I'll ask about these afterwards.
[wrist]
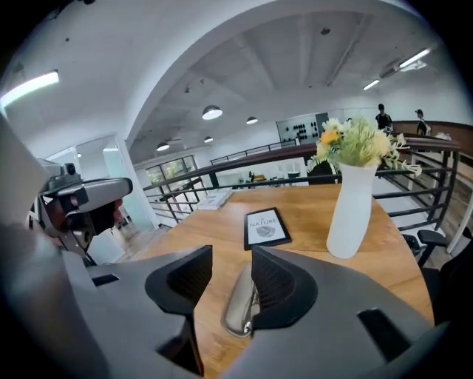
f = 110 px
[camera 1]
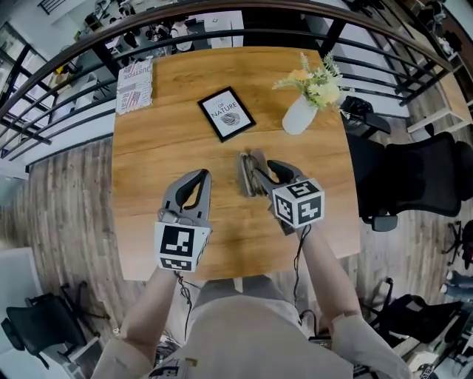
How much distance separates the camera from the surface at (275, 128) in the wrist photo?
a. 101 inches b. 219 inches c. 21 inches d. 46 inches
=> b.
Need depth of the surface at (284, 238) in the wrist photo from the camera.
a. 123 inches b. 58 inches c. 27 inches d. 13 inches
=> d.
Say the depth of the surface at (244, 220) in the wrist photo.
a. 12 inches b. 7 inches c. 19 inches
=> c.
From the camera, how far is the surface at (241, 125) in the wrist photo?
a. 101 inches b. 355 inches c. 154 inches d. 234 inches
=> d.
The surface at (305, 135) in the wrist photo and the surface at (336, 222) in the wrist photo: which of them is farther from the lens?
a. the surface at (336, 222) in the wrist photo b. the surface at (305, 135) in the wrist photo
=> b.
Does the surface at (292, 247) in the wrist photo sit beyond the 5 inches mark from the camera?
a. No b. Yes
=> b.
